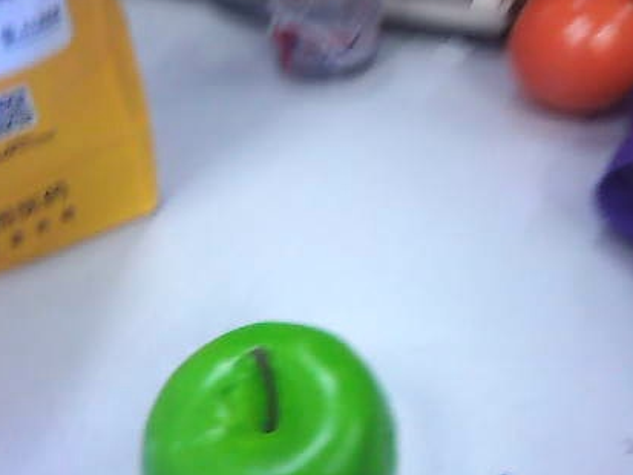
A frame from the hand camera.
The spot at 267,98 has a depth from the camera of 0.454 metres.
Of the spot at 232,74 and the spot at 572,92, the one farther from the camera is the spot at 232,74.
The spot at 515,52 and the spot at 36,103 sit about 0.275 metres from each other.
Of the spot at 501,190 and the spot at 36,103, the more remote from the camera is the spot at 501,190.
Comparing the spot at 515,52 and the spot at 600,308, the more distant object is the spot at 515,52.
